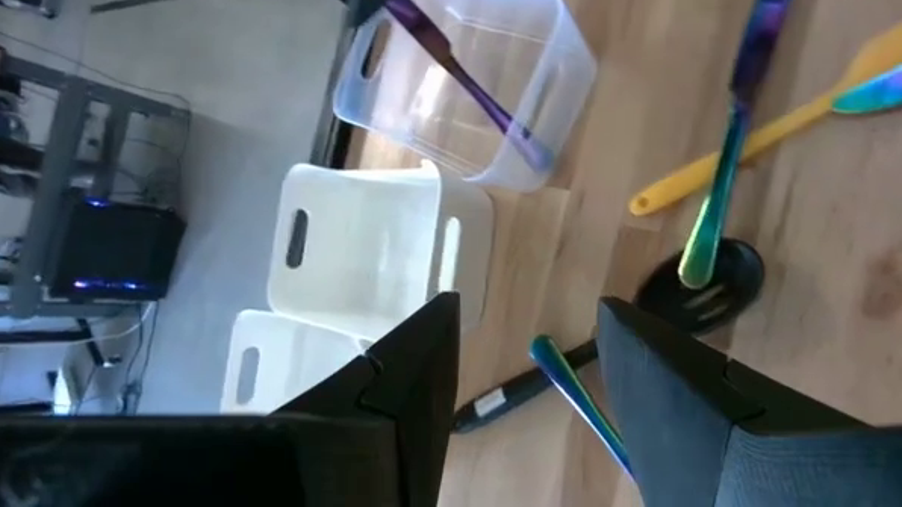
Q: Must the end effector translate rightward to align with the purple utensil at (465, 74)? (yes/no)
A: no
Q: The teal handle at (577, 394), left or right of the fingertips, and how much? No need to be exact.
A: 54 mm to the right
Q: In the wrist camera's image, what's the vertical gap between the teal handle at (577, 394) and the gripper's pointing direction? No need to be exact.
A: 156 mm down
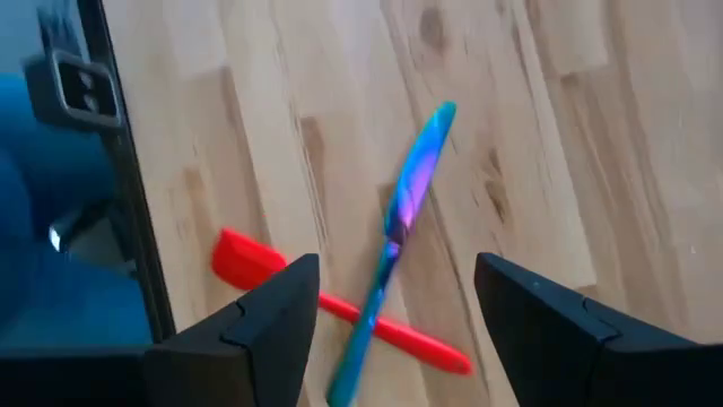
Q: Must the end effector translate rightward to align with the blue-purple knife at (409, 204)? (yes/no)
A: yes
Q: The red spatula at (243, 262), left or right of the fingertips, and how much? No need to be exact.
A: 106 mm to the left
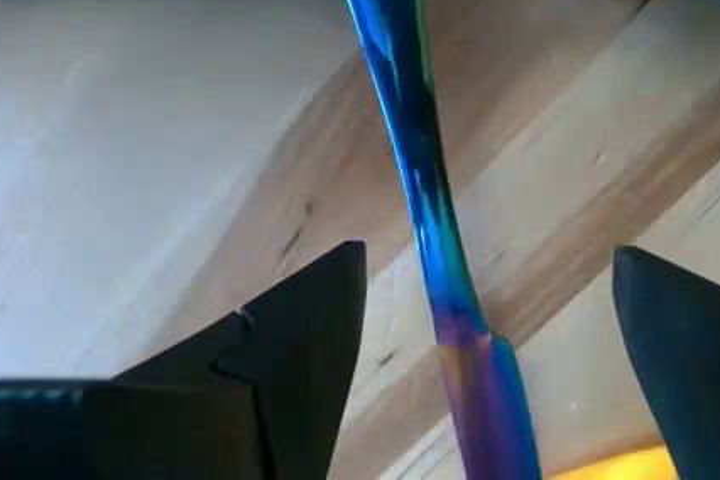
Q: Must the end effector translate rightward to align with the blue-purple utensil at (421, 193)? (yes/no)
A: no
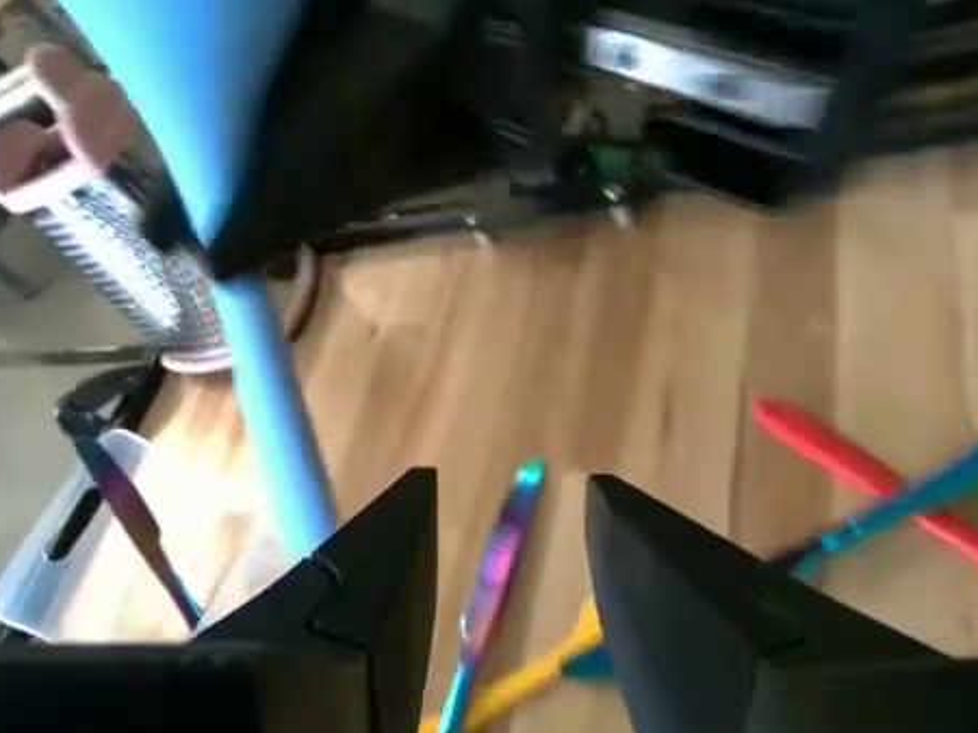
Q: Must the end effector translate rightward to align with the red utensil at (853, 465)? (yes/no)
A: yes
